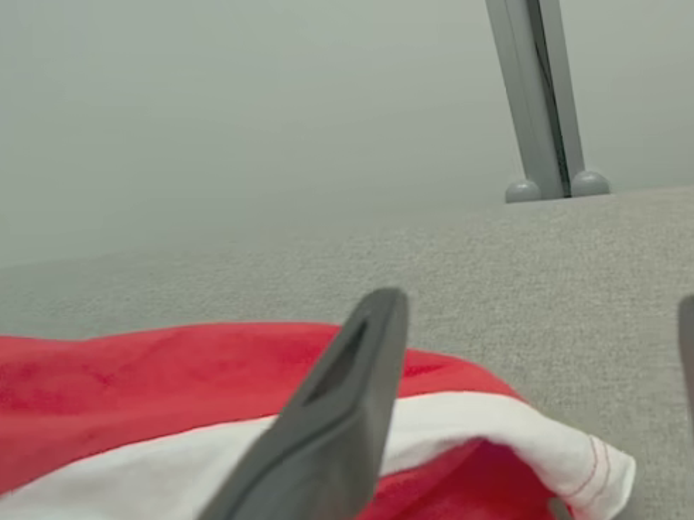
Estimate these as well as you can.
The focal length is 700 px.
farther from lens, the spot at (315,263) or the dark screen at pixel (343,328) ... not in the image
